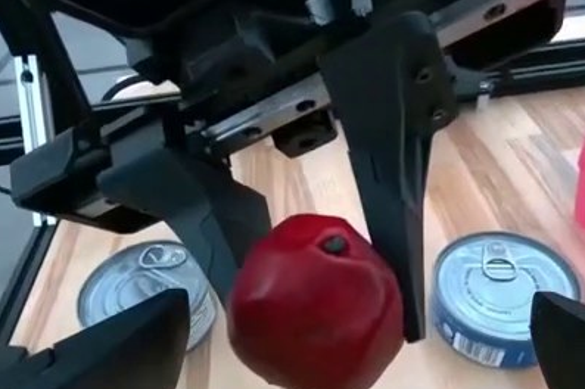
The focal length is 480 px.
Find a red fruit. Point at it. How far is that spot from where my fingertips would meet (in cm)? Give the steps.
Where the fingertips would meet: pixel (362, 310), depth ~ 10.9 cm
Red fruit: pixel (316, 324), depth ~ 10.1 cm
Forward = object depth - fingertip depth = 10.1 - 10.9 = -0.8 cm
Right of the fingertips ~ -1.1 cm
Down from the fingertips ~ 0.2 cm
Distance = sqrt(forward**2 + right**2 + down**2) = sqrt((-0.8)**2 + (-1.1)**2 + 0.2**2) = 1.4 cm
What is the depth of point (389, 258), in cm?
12.7
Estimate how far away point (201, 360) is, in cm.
30.3
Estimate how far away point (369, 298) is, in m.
0.107
